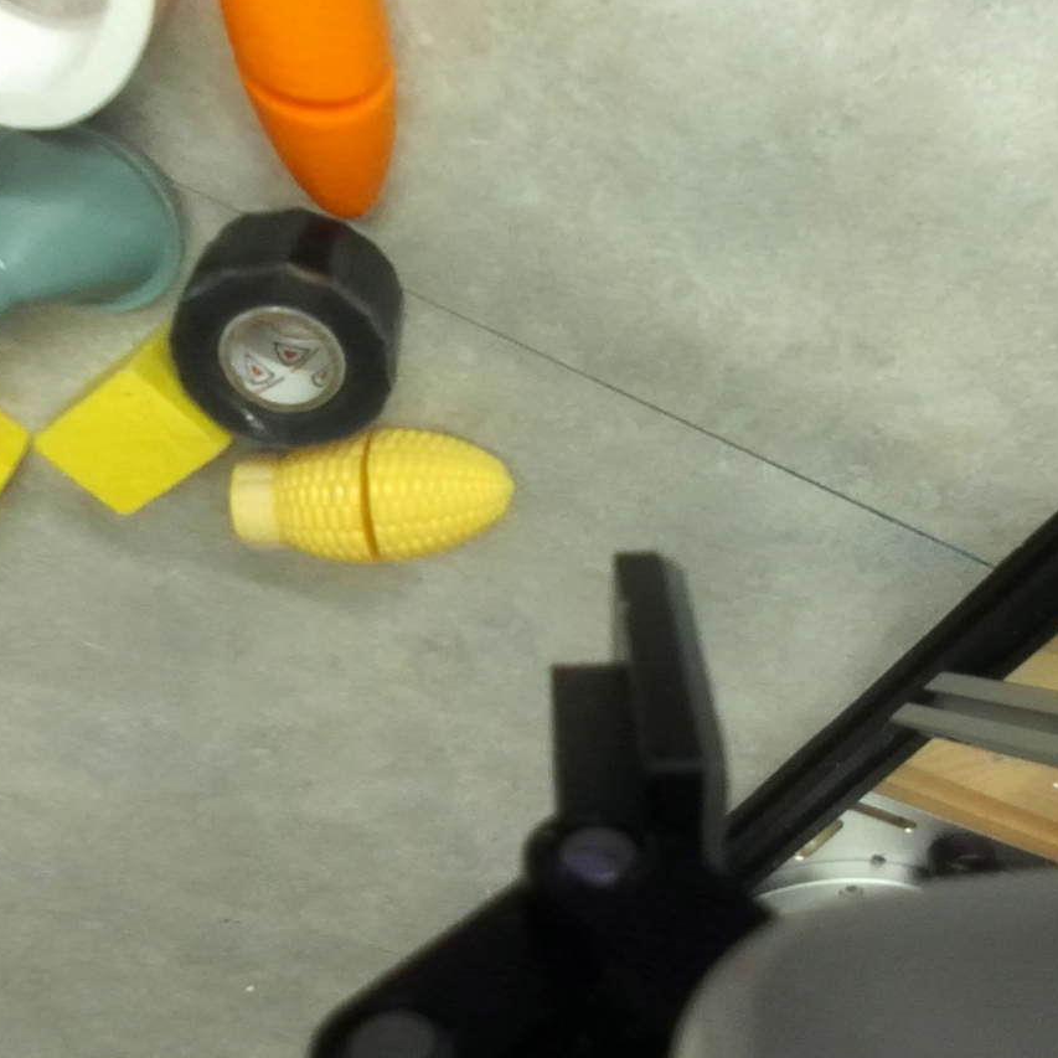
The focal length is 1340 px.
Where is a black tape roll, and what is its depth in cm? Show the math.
Pixel: (292, 304)
Opposite edges: (183, 294), (396, 361)
Span in pixels = √((396 − 183)² + (361 − 294)²) = 223 px
Physical span ≈ 5.3 cm
Depth = focal length × physical span / span in pixels = 1340 × 5.3 / 223 = 31.8 cm
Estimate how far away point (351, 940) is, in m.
0.577
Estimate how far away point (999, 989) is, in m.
0.075
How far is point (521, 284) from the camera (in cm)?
35.2
